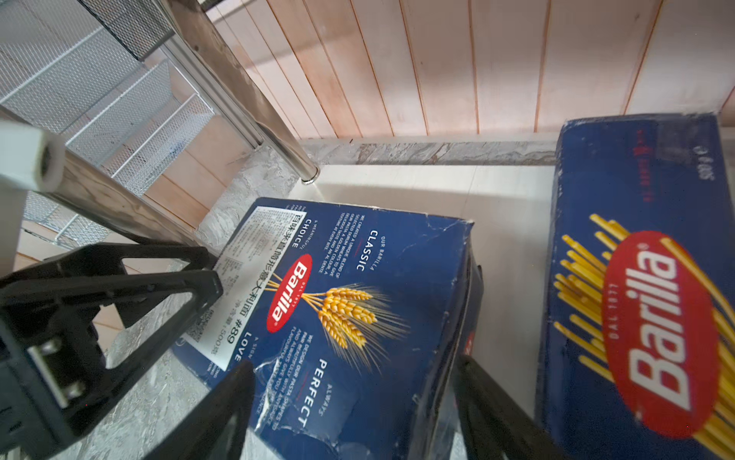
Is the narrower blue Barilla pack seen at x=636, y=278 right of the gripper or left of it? Right.
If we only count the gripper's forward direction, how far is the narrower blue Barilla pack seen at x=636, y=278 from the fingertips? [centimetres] ~3.8 centimetres.
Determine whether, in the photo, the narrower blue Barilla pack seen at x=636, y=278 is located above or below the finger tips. Above.
